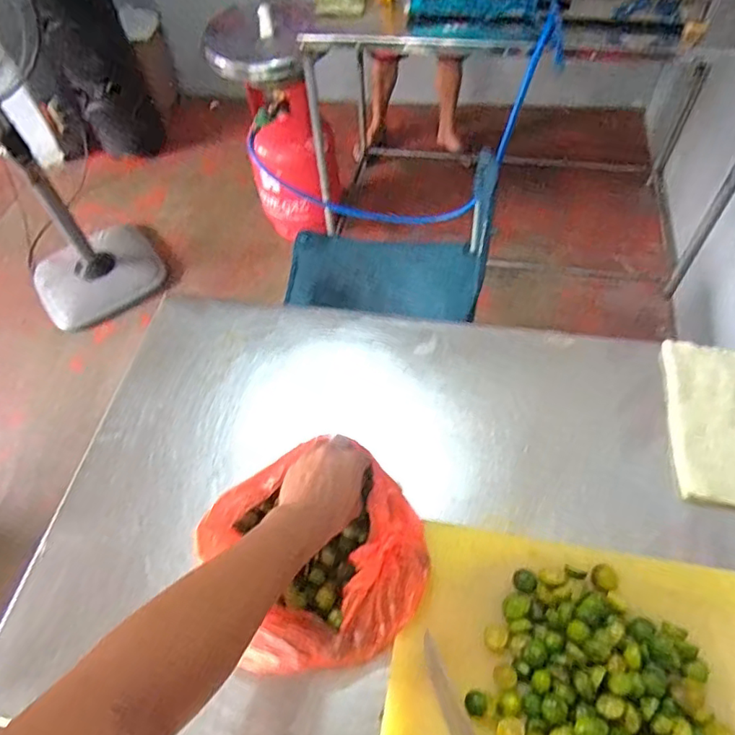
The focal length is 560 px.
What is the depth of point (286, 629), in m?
0.584
